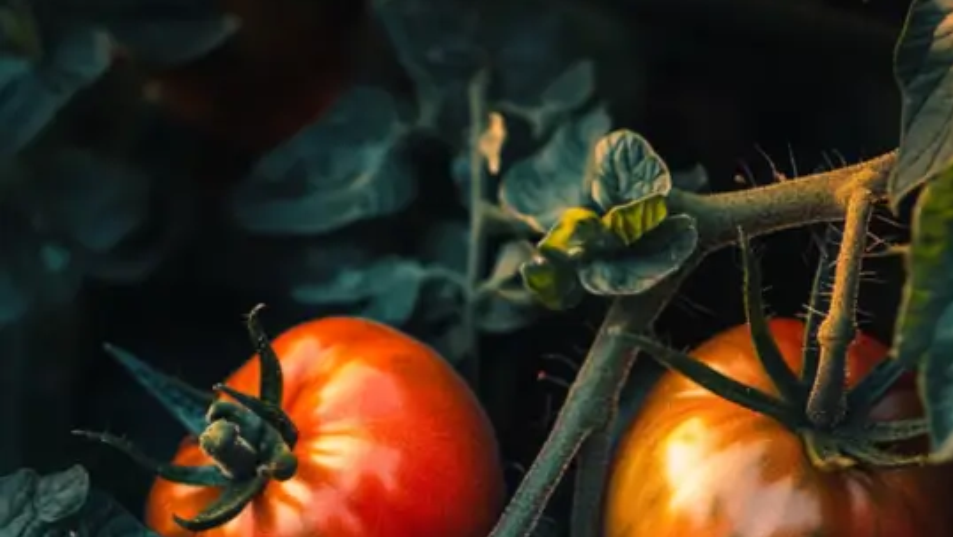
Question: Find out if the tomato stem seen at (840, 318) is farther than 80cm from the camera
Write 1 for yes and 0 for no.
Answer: 0

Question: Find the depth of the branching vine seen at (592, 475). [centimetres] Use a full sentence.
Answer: The branching vine seen at (592, 475) lies at roughly 54.4cm from the camera.

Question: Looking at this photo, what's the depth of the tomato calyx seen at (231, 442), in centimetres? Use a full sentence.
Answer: From the viewpoint of this photo, the tomato calyx seen at (231, 442) is 51.3cm away.

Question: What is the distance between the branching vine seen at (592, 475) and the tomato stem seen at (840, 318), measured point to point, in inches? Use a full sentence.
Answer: The straight-line distance between the branching vine seen at (592, 475) and the tomato stem seen at (840, 318) is 2.8in.

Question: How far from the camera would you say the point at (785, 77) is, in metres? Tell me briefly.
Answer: The point at (785, 77) sits 0.642m from the camera.

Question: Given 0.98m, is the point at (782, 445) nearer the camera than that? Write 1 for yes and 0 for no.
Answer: 1

